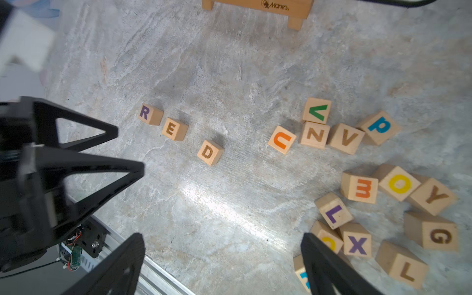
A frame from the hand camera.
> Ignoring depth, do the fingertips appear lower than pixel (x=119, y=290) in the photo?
no
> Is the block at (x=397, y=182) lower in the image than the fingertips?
no
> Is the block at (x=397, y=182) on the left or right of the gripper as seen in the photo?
right
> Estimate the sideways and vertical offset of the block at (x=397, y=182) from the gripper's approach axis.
right by 203 millimeters, down by 35 millimeters
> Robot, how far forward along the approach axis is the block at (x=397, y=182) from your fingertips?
97 millimeters
